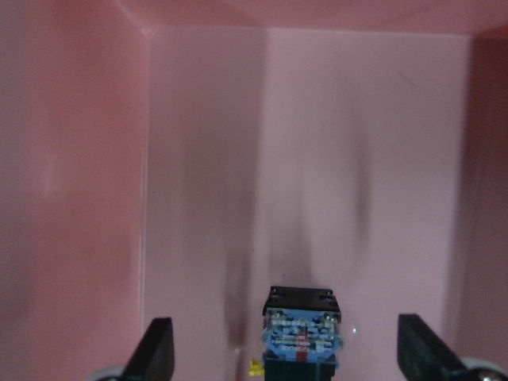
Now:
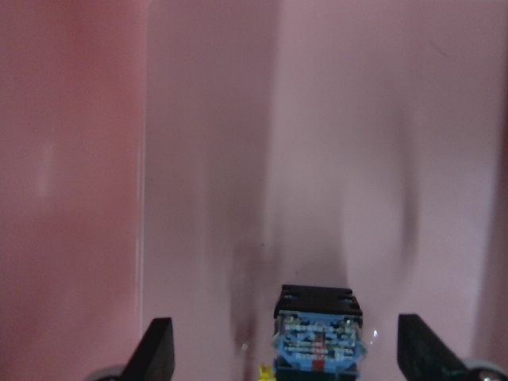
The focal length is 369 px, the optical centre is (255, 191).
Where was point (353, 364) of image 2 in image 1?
[332, 355]
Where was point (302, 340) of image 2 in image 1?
[287, 333]
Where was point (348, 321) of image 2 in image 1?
[328, 317]
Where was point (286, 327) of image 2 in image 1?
[273, 322]
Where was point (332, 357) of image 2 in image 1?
[314, 349]
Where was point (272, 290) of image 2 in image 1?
[261, 292]
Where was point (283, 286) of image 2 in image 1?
[271, 288]
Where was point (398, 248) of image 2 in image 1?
[372, 253]
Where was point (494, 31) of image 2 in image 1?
[451, 64]
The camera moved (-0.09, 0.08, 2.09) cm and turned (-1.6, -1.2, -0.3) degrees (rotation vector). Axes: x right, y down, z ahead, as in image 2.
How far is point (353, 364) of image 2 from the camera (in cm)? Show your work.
Match in image 1: (332, 355)
Lens distortion: small
Corrected for the turn = (332, 355) rotated by (1.6, 1.2, 0.3) degrees = (338, 344)
Disparity in y = 344 - 364 = -20 px
Pixels from centre = 344 - 191 = 153 px
Depth = (focal length * move down - pixels from centre * move ahead) / disparity = (369 * 0.08 - 153 * 2.09) / (-20) = (29.52 - 319.77) / (-20) = -290.25 / (-20) = 14.5 cm
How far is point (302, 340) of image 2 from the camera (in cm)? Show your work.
Match in image 1: (287, 333)
Lens distortion: small
Corrected for the turn = (287, 333) rotated by (1.6, 1.2, 0.3) degrees = (294, 322)
Disparity in y = 322 - 340 = -18 px
Pixels from centre = 322 - 191 = 131 px
Depth = (focal length * move down - pixels from centre * move ahead) / disparity = (369 * 0.08 - 131 * 2.09) / (-18) = (29.52 - 273.79) / (-18) = -244.27 / (-18) = 13.6 cm
